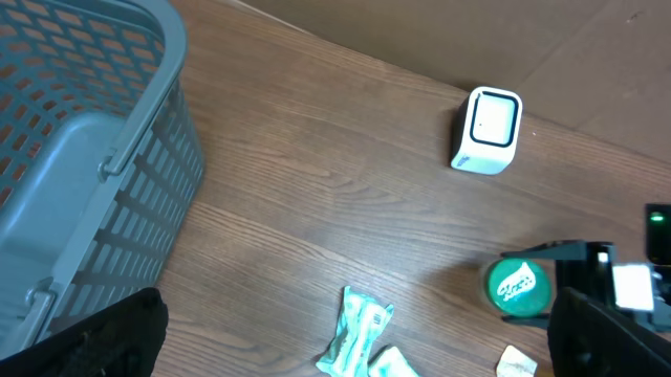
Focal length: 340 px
Does moving the green lid rightward, as the camera sees it, eat into the gap between it and the pale green packet seen at (364, 318)?
(A) no
(B) yes

(A)

With pixel columns counted from the left edge, is the centre column minus the grey basket seen at (96, 73)'s column positive or negative?
(A) negative
(B) positive

(B)

Suppose a toss meant for the pale green packet seen at (364, 318) hit the green lid instead. Did it go wide to the right or left of the target, as seen by the camera?
(A) left
(B) right

(B)

